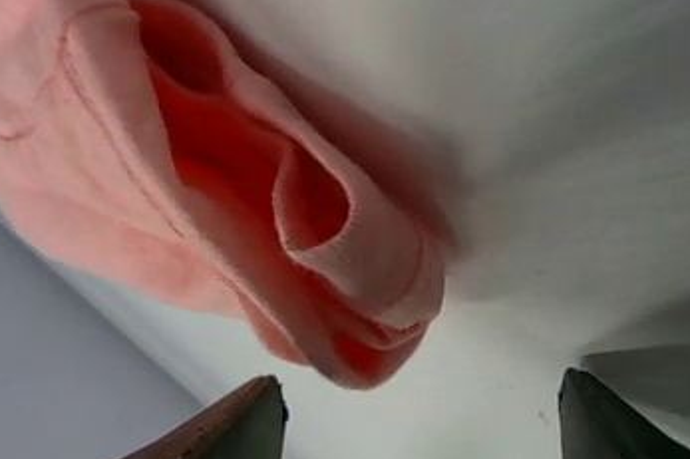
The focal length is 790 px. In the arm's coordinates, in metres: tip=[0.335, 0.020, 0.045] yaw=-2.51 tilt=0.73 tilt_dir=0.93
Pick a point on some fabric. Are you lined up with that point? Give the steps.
Fabric: at (76, 98)
Where the gripper would land if it went straight down: (489, 311)
Offset right in the image ≈ -0.068 m
Offset up in the image ≈ 0.040 m
Image right, in the arm's axes = (cos(yaw), sin(yaw)) = (cos(-2.51), sin(-2.51)) = (-0.807, -0.590)
Image up, in the arm's axes = (-sin(yaw), cos(yaw)) = (0.590, -0.807)
Move = offset right × image right + offset up × image up = -0.068 × (-0.807, -0.590) + 0.040 × (0.590, -0.807) = (0.078, 0.008) m
Goal = tip + move = (0.335, 0.020) + (0.078, 0.008) = (0.413, 0.028) m
Length of the move = √(0.078² + 0.008²) = 0.078 m
Lined up (within 0.02 m)? 0.078 ≥ 0.02, so no
